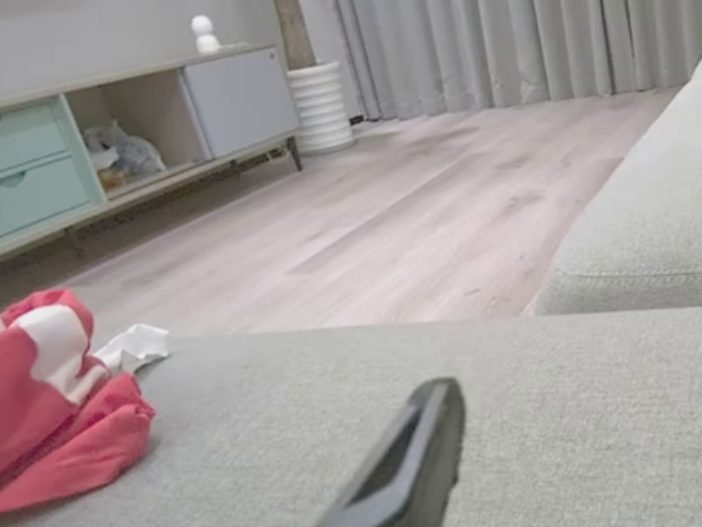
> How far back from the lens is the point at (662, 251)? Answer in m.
0.61 m
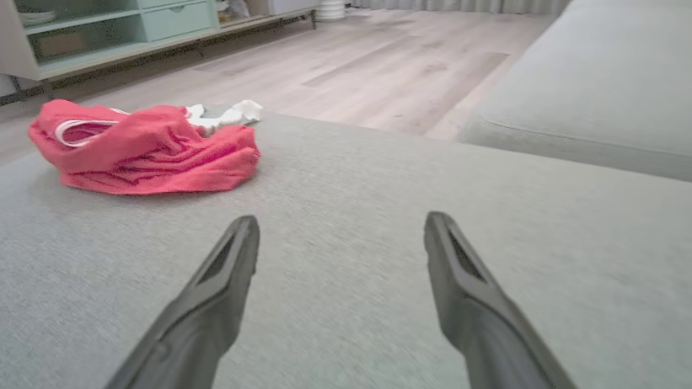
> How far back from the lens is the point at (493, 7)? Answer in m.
3.37 m
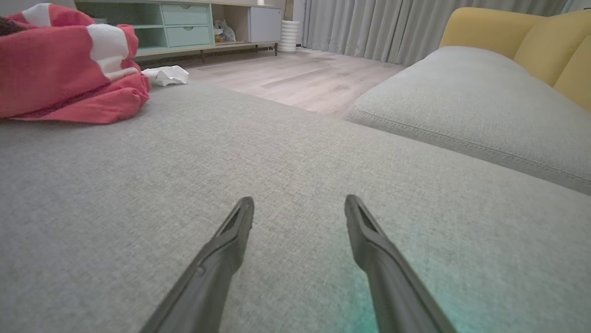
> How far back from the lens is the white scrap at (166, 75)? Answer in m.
0.33 m
